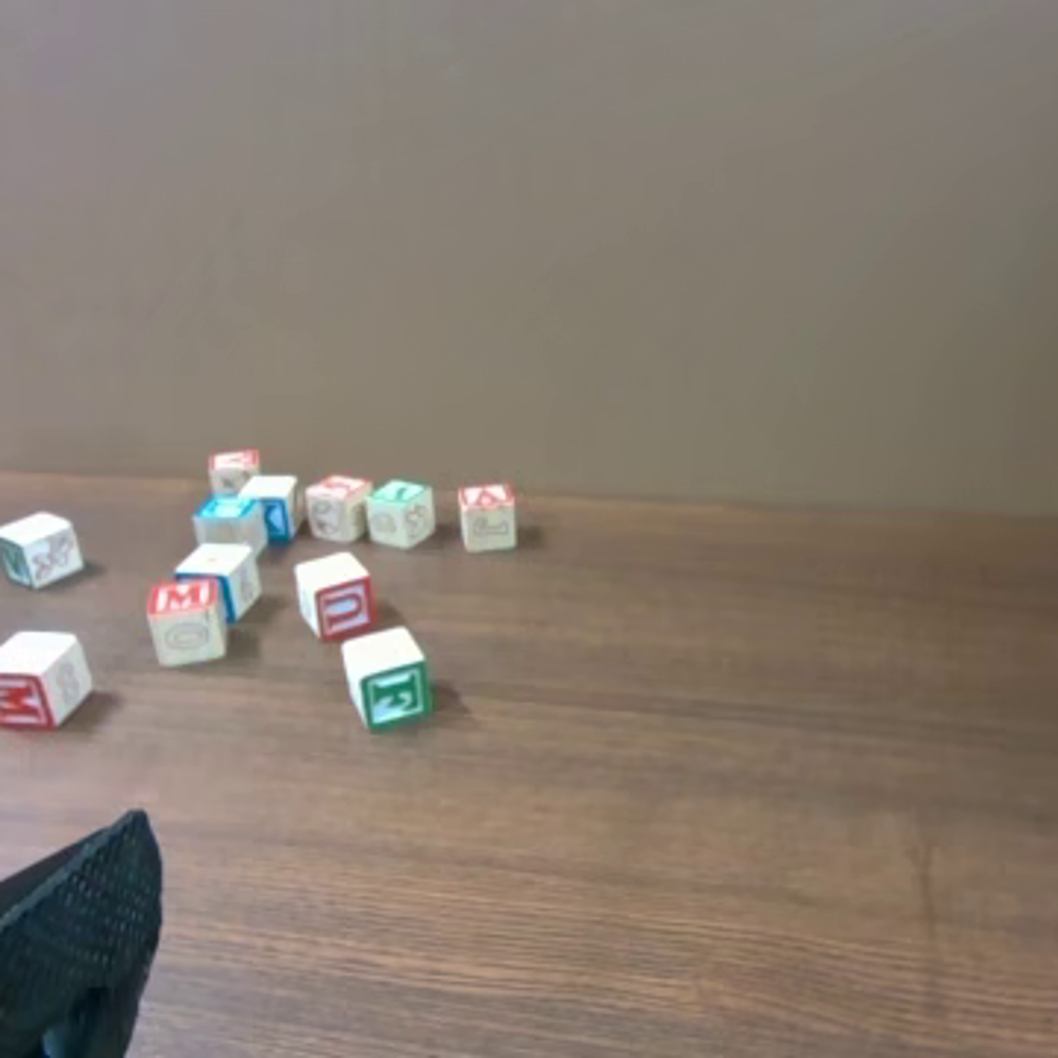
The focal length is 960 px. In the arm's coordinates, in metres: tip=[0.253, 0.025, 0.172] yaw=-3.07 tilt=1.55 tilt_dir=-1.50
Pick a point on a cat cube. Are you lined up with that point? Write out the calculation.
Cat cube: at (36, 677)
Going straight down, the gripper lands: below the image
Error right in the image ≈ -0.250 m
Error up in the image ≈ 0.266 m
Image right, in the arm's axes = (cos(yaw), sin(yaw)) = (cos(-3.07), sin(-3.07)) = (-0.997, -0.072)
Image up, in the arm's axes = (-sin(yaw), cos(yaw)) = (0.072, -0.997)
Move = error right × image right + error up × image up = -0.250 × (-0.997, -0.072) + 0.266 × (0.072, -0.997) = (0.268, -0.247) m
Goal = tip + move = (0.253, 0.025) + (0.268, -0.247) = (0.521, -0.222) m
Length of the move = √(0.268² + (-0.247)²) = 0.364 m
Lined up (within 0.02 m)? 0.364 ≥ 0.02, so no
